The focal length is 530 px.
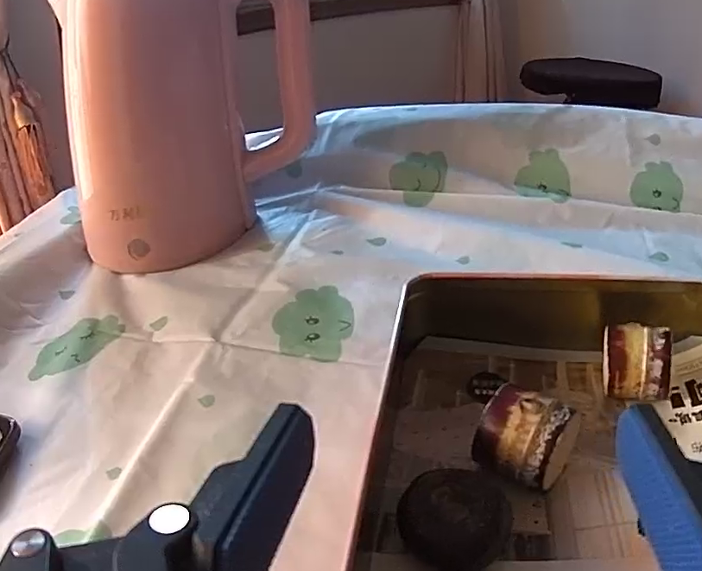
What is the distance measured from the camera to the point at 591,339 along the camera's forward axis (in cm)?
22.8

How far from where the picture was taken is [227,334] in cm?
27.7

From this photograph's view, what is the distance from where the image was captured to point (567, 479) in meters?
0.18

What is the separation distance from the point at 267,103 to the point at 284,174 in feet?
3.40

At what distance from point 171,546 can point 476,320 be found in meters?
0.19

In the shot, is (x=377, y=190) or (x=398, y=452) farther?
(x=377, y=190)

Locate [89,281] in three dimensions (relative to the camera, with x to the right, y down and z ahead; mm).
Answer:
(-192, -2, 351)

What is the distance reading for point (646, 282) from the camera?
0.676 feet

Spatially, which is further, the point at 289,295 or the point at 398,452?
the point at 289,295

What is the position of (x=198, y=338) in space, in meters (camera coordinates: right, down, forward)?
(-0.084, 0.028, 0.278)

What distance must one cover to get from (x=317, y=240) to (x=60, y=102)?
0.82 meters

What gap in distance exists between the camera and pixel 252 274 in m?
0.33

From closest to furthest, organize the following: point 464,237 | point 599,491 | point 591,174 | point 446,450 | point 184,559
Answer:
point 184,559 → point 599,491 → point 446,450 → point 464,237 → point 591,174

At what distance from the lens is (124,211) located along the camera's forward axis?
0.34m

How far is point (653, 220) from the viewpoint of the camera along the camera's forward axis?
331 mm

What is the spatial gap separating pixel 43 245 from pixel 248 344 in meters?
0.22

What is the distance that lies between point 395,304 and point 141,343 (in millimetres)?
146

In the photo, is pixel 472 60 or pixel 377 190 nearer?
pixel 377 190

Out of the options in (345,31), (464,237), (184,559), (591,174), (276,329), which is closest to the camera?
(184,559)

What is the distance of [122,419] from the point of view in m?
0.23

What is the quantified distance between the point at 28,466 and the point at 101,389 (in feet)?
0.19

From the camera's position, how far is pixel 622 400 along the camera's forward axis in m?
0.20

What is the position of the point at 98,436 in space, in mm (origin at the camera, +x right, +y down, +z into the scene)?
(-122, 69, 223)
